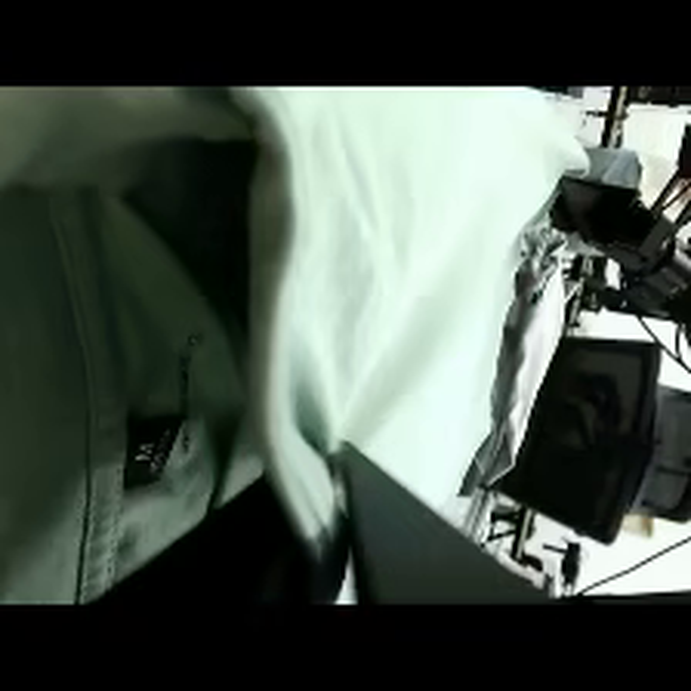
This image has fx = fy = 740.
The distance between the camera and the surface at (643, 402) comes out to 1.76 m.
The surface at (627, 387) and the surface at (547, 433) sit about 0.23 m from each other.
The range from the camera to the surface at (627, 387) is 1.80 m.
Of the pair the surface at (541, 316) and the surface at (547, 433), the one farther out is the surface at (547, 433).
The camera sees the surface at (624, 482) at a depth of 1.76 m.
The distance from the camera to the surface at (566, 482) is 1.84 m.
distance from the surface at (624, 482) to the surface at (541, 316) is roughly 1.01 m
